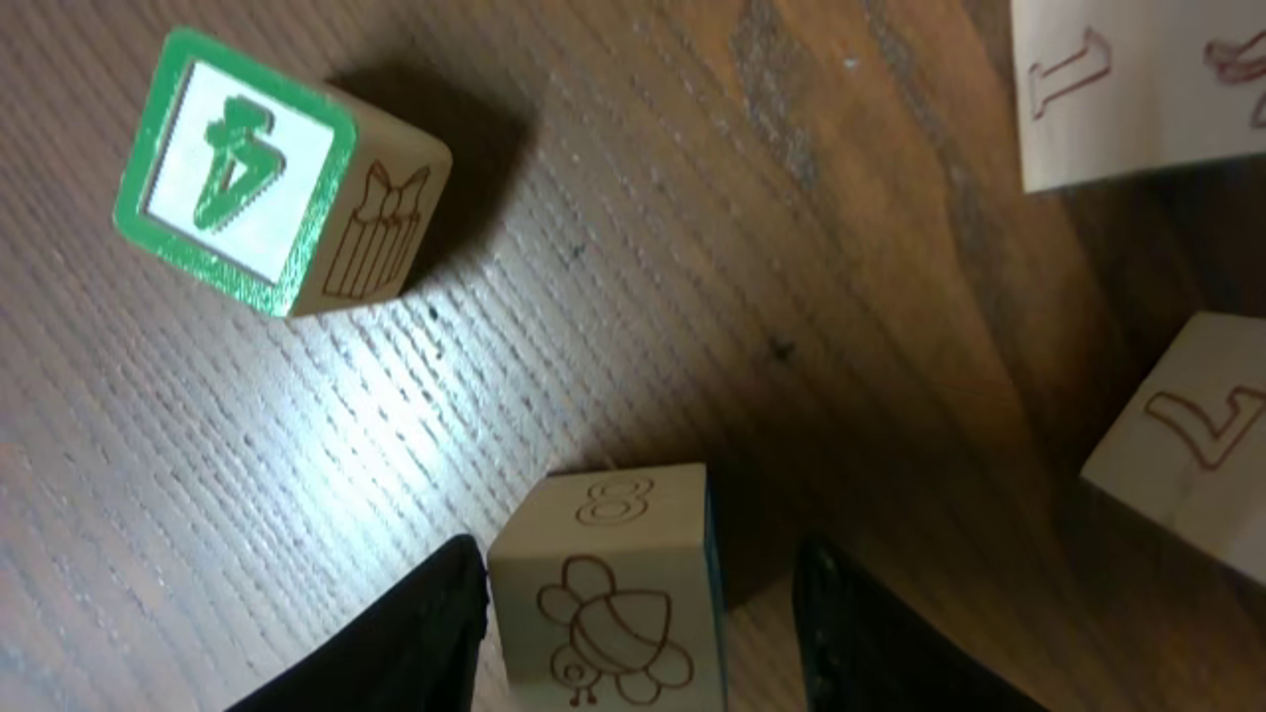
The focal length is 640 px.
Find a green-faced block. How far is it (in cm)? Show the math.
Pixel: (279, 194)
Opposite edges: (231, 293), (317, 85)
Apparent span = √((317 − 231)² + (293 − 85)²) = 225 px
True span ≈ 3.0 cm
Depth = focal length × true span / apparent span = 640 × 3.0 / 225 = 8.5 cm
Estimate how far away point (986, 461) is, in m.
0.106
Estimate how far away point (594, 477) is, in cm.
11.1
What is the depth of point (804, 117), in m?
0.101
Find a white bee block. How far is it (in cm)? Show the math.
Pixel: (604, 574)
Opposite edges: (494, 606), (719, 586)
Apparent span = √((719 − 494)² + (606 − 586)²) = 226 px
True span ≈ 3.1 cm
Depth = focal length × true span / apparent span = 640 × 3.1 / 226 = 8.8 cm
